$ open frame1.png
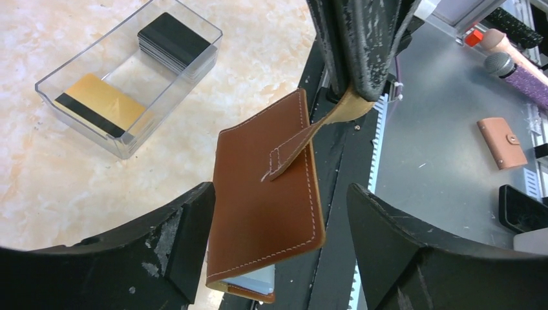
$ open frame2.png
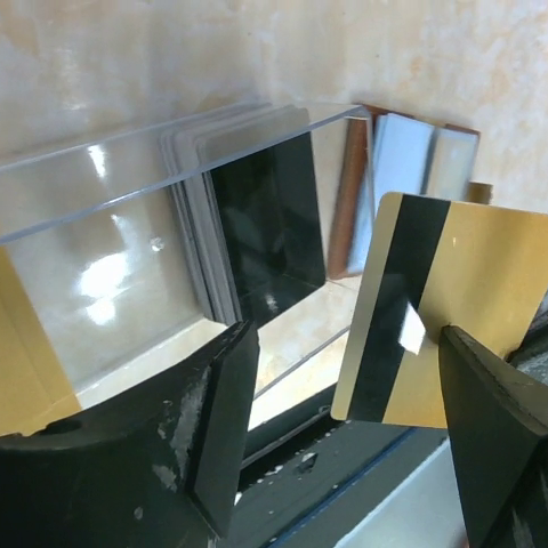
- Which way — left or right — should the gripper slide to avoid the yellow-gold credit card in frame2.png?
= left
